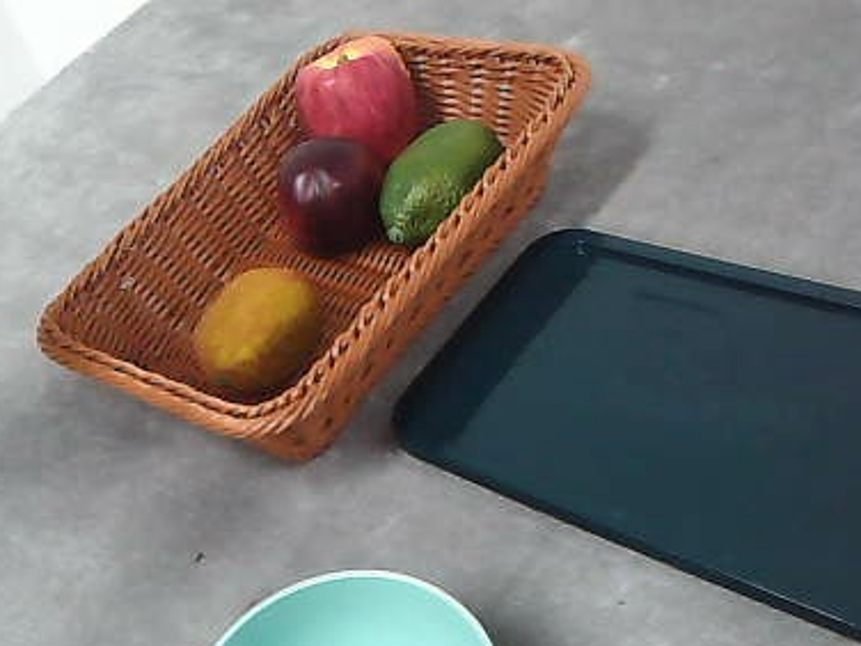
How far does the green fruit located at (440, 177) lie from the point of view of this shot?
Approx. 53.3 cm
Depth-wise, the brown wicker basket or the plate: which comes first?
The plate
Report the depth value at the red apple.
Approx. 57.9 cm
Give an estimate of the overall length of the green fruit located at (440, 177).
Approx. 7.6 cm
